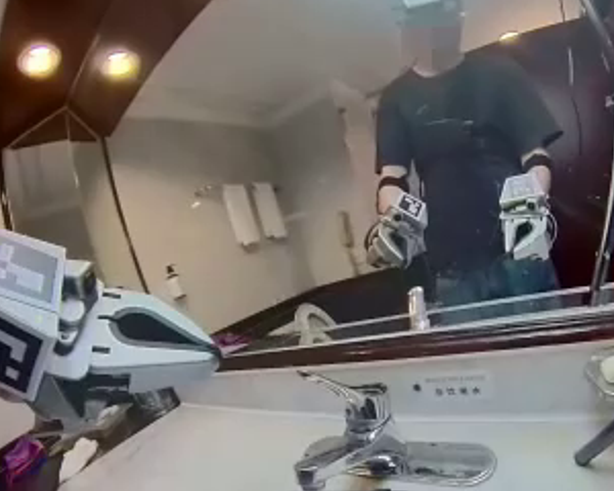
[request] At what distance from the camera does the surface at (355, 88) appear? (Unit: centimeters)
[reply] About 203.8 centimeters
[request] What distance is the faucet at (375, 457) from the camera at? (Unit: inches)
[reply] About 11.0 inches
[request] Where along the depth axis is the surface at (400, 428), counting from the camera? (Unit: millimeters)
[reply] About 363 millimeters
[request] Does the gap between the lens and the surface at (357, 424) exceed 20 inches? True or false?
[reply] False
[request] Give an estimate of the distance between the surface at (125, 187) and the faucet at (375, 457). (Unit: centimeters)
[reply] About 167.1 centimeters
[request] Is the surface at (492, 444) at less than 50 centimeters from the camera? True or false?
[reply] True
